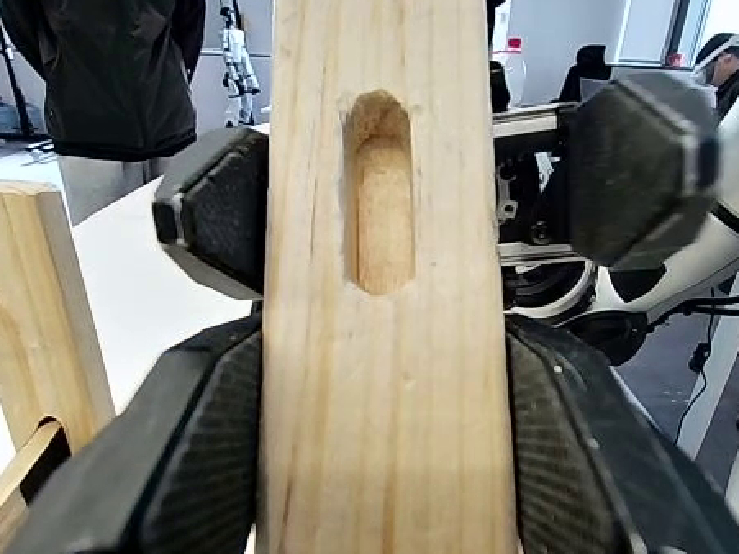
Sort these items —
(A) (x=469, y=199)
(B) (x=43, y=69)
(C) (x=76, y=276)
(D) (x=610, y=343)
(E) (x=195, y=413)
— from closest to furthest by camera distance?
(E) (x=195, y=413) → (A) (x=469, y=199) → (C) (x=76, y=276) → (D) (x=610, y=343) → (B) (x=43, y=69)

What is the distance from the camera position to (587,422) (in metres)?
0.059

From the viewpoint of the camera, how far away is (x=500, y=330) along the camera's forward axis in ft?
0.257

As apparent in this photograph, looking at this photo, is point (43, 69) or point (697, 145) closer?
point (697, 145)

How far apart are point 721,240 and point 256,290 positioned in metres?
0.301

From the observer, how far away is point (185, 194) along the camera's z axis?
0.269ft

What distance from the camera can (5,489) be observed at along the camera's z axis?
0.180m

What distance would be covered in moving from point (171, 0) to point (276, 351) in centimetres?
133.5

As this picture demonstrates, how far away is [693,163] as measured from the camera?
7.3 cm

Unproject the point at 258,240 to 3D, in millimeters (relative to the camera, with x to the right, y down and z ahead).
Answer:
(-22, -7, 100)

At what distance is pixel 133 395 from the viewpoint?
7.0 cm

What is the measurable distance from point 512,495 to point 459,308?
0.030 metres

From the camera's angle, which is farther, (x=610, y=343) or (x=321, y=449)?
(x=610, y=343)

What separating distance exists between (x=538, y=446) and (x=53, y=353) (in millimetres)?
200

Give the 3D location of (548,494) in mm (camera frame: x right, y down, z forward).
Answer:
(24, 29, 65)

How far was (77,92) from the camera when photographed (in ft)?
3.744

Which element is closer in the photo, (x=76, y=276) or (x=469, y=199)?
(x=469, y=199)

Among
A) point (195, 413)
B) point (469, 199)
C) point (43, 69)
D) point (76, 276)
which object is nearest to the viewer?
point (195, 413)

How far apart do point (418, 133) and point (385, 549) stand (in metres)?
0.068

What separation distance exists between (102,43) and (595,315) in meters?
1.187

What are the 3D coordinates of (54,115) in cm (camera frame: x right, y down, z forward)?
(-68.8, -35.2, 115.5)

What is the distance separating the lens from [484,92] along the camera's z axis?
0.092 meters

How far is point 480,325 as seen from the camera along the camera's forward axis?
78mm
